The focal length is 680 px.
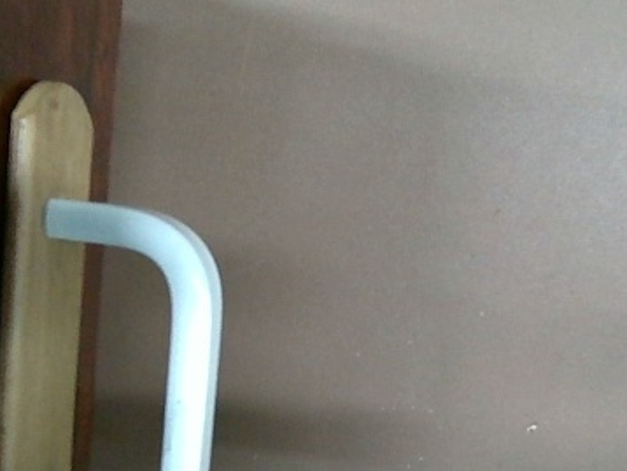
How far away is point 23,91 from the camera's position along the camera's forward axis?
0.456 feet

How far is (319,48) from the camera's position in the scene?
0.275 m

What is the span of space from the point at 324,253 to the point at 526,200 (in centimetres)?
8.4

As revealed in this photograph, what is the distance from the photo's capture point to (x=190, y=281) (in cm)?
12.8

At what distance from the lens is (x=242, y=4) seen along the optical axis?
0.278 metres

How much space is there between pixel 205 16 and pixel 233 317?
119 millimetres

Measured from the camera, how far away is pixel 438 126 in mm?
270

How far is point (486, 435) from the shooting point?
0.889ft

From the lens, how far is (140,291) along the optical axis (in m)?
0.287

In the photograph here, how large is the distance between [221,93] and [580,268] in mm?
160

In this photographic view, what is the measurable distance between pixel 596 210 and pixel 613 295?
0.116 ft

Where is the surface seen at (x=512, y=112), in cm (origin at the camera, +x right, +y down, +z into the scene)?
(7.9, -4.9, 26.6)

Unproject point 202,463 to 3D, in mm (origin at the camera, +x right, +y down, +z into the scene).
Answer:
(-21, 44, 132)

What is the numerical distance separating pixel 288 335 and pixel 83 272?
135mm

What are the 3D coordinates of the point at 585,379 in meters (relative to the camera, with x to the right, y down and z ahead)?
(0.112, 0.059, 0.265)

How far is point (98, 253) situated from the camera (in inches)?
6.55

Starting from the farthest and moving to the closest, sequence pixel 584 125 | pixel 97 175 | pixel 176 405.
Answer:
pixel 584 125 → pixel 97 175 → pixel 176 405

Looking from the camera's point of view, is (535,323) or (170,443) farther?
(535,323)

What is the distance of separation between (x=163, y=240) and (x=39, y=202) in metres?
0.026

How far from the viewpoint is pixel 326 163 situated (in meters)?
0.276

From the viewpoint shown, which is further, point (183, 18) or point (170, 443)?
point (183, 18)

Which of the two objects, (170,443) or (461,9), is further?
(461,9)

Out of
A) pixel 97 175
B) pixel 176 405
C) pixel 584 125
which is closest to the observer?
pixel 176 405
